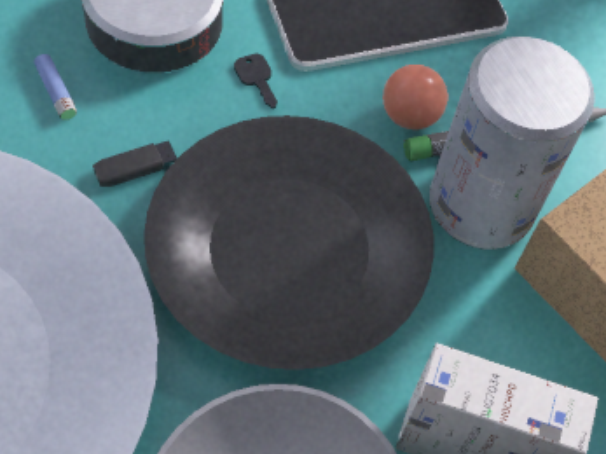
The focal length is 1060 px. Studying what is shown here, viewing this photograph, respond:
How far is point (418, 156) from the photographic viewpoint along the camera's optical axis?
0.639 m

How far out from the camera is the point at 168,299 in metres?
0.570

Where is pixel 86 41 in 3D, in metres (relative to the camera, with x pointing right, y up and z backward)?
(-0.134, 0.116, -0.674)

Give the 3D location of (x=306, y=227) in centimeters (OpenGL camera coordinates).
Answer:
(0.2, 0.0, -61.5)

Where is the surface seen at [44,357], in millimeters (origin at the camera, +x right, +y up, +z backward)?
(-134, -68, -566)

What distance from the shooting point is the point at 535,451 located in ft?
1.636

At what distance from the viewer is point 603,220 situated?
0.567 meters

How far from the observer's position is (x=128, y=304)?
22.34 inches

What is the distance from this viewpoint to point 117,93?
65.7 cm

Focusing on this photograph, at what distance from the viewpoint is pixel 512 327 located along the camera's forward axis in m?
0.598

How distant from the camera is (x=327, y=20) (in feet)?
2.255

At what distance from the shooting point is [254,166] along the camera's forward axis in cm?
62.8
